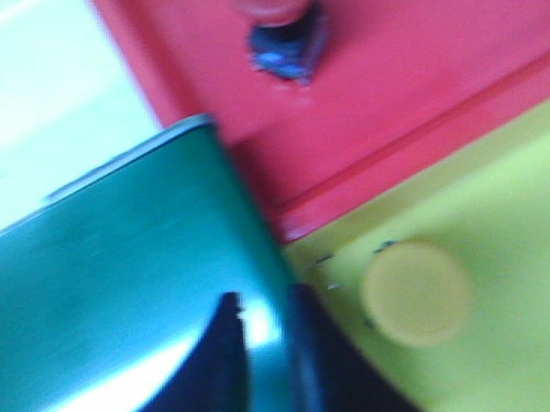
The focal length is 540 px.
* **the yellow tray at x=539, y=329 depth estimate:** 0.264 m
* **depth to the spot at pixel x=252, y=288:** 0.214 m
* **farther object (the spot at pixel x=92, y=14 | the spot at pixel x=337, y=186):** the spot at pixel x=92, y=14
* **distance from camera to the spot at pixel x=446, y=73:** 0.284 m
